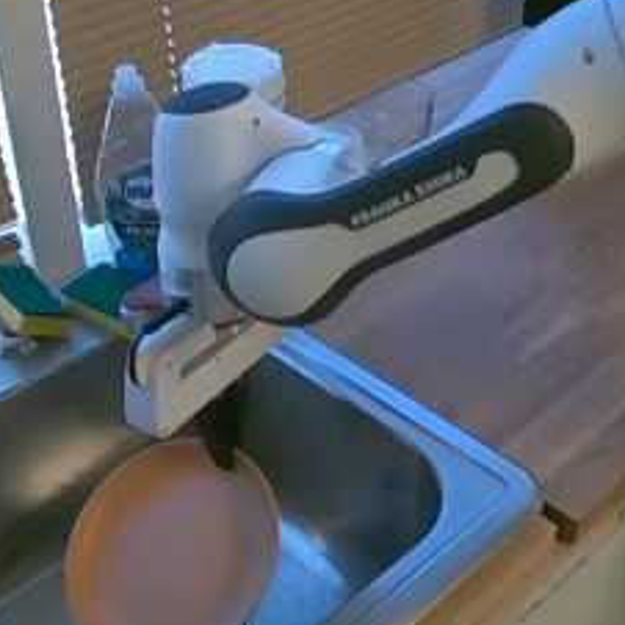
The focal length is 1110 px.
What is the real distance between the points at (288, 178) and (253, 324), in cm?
20.4
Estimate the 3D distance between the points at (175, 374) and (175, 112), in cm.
20.6
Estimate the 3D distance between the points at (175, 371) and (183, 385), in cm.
2.0
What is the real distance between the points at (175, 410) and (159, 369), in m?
0.05
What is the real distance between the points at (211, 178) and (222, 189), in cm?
1.3
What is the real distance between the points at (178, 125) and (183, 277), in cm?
12.5
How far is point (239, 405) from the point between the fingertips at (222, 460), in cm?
6.0
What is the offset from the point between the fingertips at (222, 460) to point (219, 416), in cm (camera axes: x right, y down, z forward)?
0.2, -4.9, -4.4
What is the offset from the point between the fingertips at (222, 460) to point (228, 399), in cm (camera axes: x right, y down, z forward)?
0.8, -6.2, -3.9
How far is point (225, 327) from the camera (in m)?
0.90
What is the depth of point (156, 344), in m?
0.86
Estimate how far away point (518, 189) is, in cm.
71.8
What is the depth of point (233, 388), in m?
0.96
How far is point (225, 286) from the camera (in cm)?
76.9
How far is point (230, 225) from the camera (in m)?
0.76
